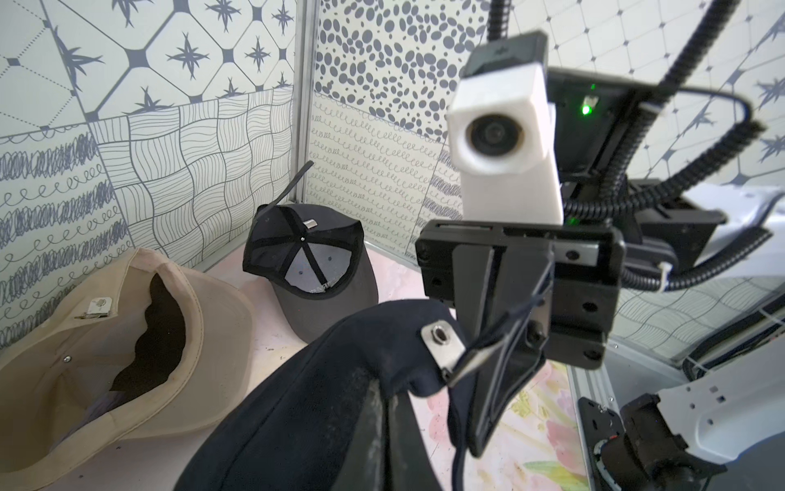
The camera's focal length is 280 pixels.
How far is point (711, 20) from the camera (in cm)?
13.1
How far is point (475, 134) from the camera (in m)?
0.11
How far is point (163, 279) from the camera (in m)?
0.36
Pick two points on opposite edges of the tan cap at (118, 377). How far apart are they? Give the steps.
Real size ≈ 16.5 cm
Edges: (83, 282), (140, 437)
Size in pixels = √((140 - 83)² + (437 - 282)²) = 165 px
